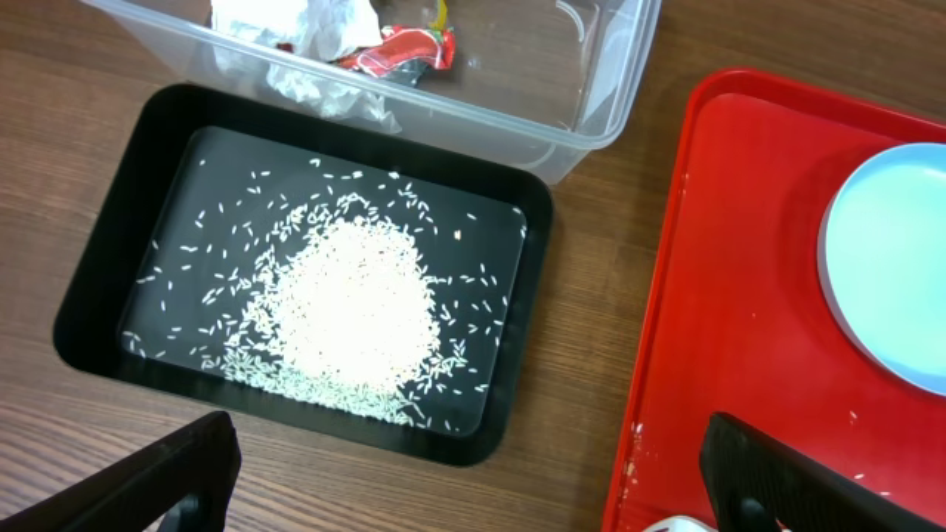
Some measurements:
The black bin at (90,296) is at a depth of 11.8 inches.
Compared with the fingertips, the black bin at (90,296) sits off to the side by 9.5 inches to the left.
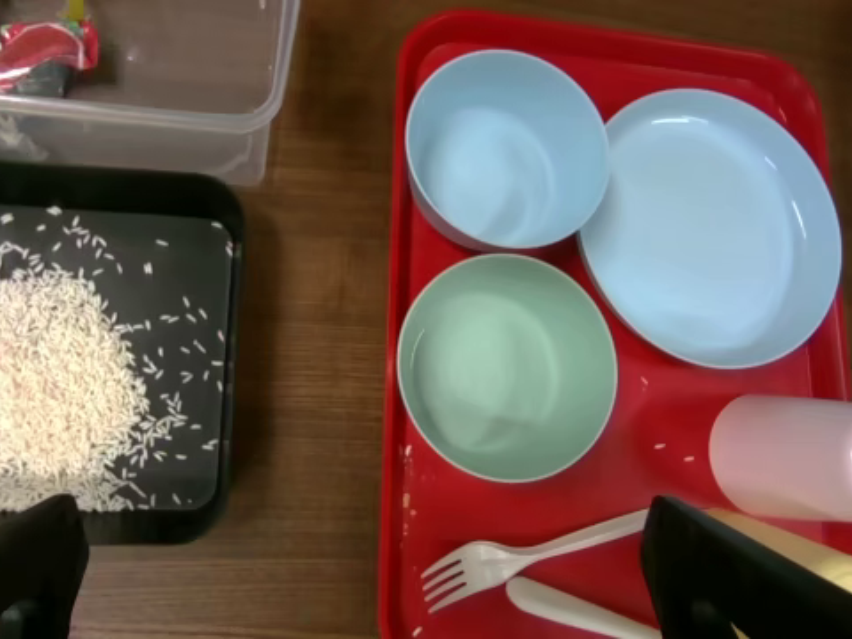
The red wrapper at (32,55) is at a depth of 12.7 inches.
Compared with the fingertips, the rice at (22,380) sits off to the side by 7.3 inches to the left.
